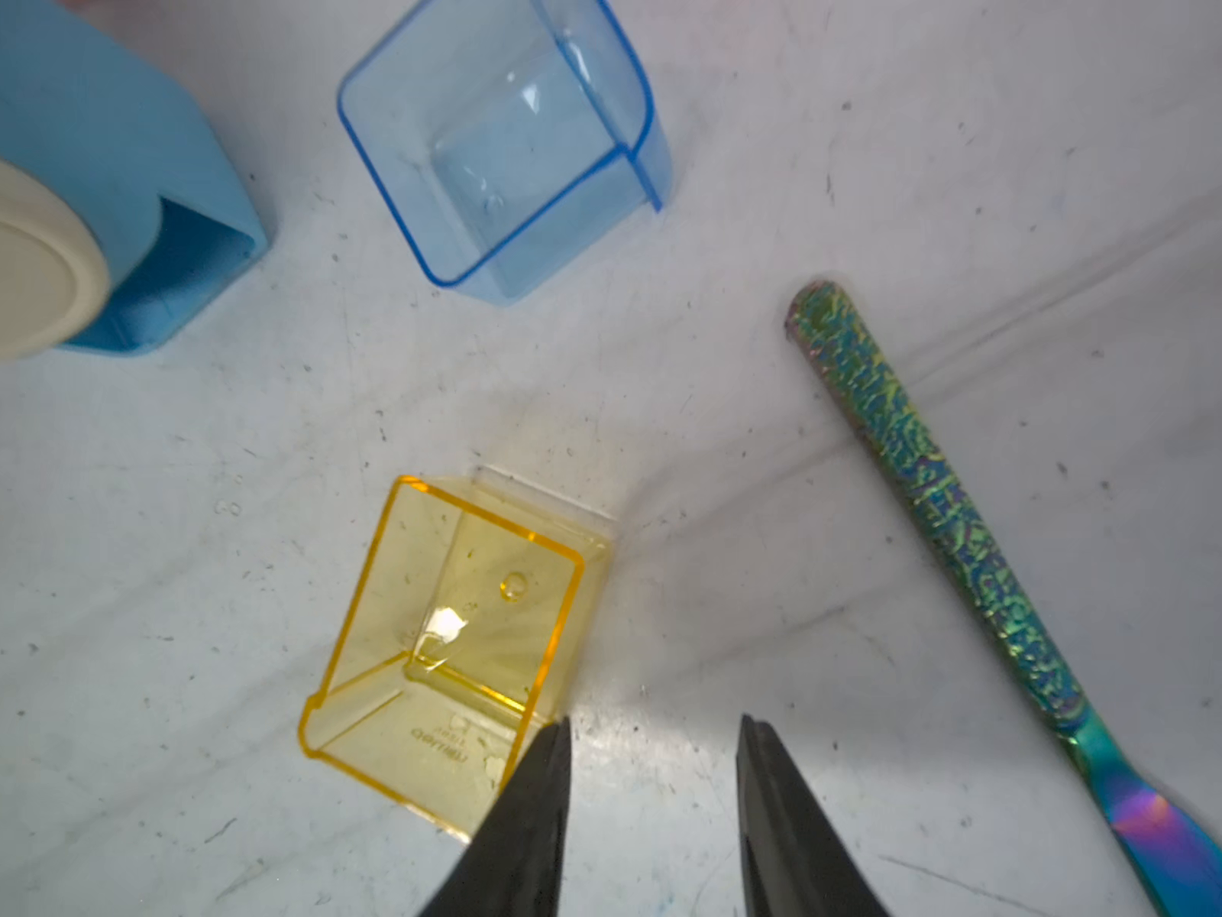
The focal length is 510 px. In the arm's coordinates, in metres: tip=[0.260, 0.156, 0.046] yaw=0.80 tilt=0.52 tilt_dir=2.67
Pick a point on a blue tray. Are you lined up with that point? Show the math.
Blue tray: pixel (514, 150)
Going straight down, the gripper lands at: (681, 680)
Offset right in the image ≈ -0.044 m
Offset up in the image ≈ 0.126 m
Image right, in the arm's axes = (cos(yaw), sin(yaw)) = (cos(0.80), sin(0.80)) = (0.697, 0.717)
Image up, in the arm's axes = (-sin(yaw), cos(yaw)) = (-0.717, 0.697)
Move = offset right · image right + offset up · image up = -0.044 · (0.697, 0.717) + 0.126 · (-0.717, 0.697) = (-0.121, 0.056) m
Goal = tip + move = (0.260, 0.156) + (-0.121, 0.056) = (0.139, 0.212) m
Length of the move = √((-0.121)² + 0.056²) = 0.133 m
Lined up (within 0.02 m)? 0.133 ≥ 0.02, so no
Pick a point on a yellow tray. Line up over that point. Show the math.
Yellow tray: pixel (450, 635)
Going straight down, the gripper lands at: (681, 680)
Offset right in the image ≈ -0.062 m
Offset up in the image ≈ 0.008 m
Image right, in the arm's axes = (cos(yaw), sin(yaw)) = (cos(0.80), sin(0.80)) = (0.697, 0.717)
Image up, in the arm's axes = (-sin(yaw), cos(yaw)) = (-0.717, 0.697)
Move = offset right · image right + offset up · image up = -0.062 · (0.697, 0.717) + 0.008 · (-0.717, 0.697) = (-0.049, -0.039) m
Goal = tip + move = (0.260, 0.156) + (-0.049, -0.039) = (0.211, 0.117) m
Length of the move = √((-0.049)² + (-0.039)²) = 0.063 m
Lined up before the move (within 0.02 m)? 0.063 ≥ 0.02, so no
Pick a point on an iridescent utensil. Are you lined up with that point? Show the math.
Iridescent utensil: pixel (950, 515)
Going straight down, the gripper lands at: (681, 680)
Offset right in the image ≈ 0.060 m
Offset up in the image ≈ 0.040 m
Image right, in the arm's axes = (cos(yaw), sin(yaw)) = (cos(0.80), sin(0.80)) = (0.697, 0.717)
Image up, in the arm's axes = (-sin(yaw), cos(yaw)) = (-0.717, 0.697)
Move = offset right · image right + offset up · image up = 0.060 · (0.697, 0.717) + 0.040 · (-0.717, 0.697) = (0.013, 0.071) m
Goal = tip + move = (0.260, 0.156) + (0.013, 0.071) = (0.273, 0.227) m
Length of the move = √(0.013² + 0.071²) = 0.072 m
Lined up (within 0.02 m)? 0.072 ≥ 0.02, so no
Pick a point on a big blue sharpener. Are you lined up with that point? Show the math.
Big blue sharpener: pixel (100, 157)
Going straight down, the gripper lands at: (681, 680)
Offset right in the image ≈ -0.112 m
Offset up in the image ≈ 0.107 m
Image right, in the arm's axes = (cos(yaw), sin(yaw)) = (cos(0.80), sin(0.80)) = (0.697, 0.717)
Image up, in the arm's axes = (-sin(yaw), cos(yaw)) = (-0.717, 0.697)
Move = offset right · image right + offset up · image up = -0.112 · (0.697, 0.717) + 0.107 · (-0.717, 0.697) = (-0.155, -0.006) m
Goal = tip + move = (0.260, 0.156) + (-0.155, -0.006) = (0.105, 0.150) m
Length of the move = √((-0.155)² + (-0.006)²) = 0.155 m
Lined up (within 0.02 m)? 0.155 ≥ 0.02, so no
